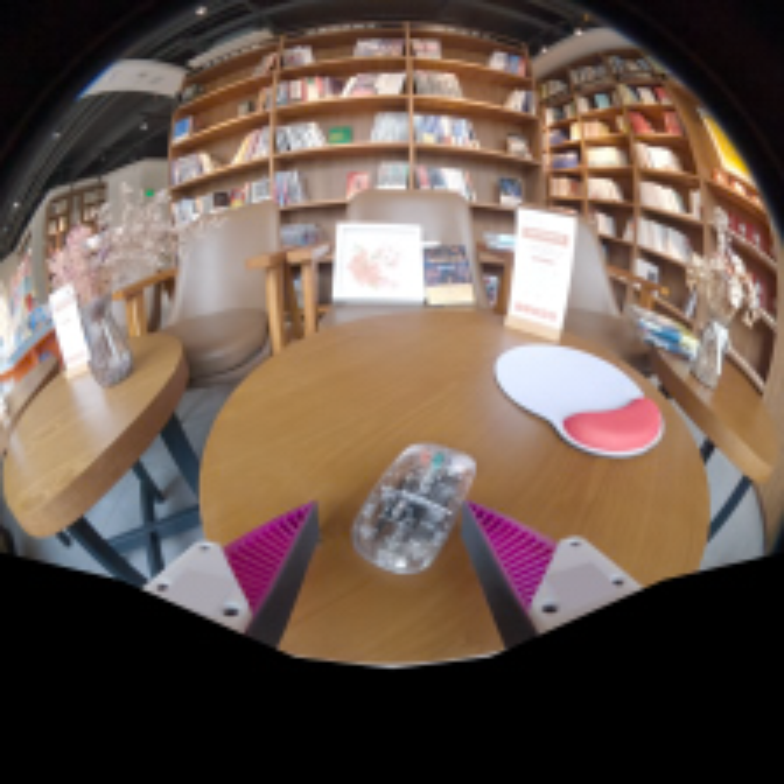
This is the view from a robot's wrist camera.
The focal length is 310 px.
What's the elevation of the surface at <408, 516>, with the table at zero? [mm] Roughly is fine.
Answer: about 17 mm
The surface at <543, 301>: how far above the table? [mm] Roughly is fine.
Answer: about 62 mm
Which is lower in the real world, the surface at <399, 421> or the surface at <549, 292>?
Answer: the surface at <399, 421>
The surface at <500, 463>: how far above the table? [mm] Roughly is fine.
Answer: about 0 mm
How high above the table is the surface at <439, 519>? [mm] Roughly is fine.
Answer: about 17 mm
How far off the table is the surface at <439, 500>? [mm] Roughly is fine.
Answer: about 18 mm
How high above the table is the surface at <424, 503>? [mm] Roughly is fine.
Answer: about 18 mm
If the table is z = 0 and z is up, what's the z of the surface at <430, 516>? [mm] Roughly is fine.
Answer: about 18 mm
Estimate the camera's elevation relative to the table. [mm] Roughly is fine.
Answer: about 188 mm
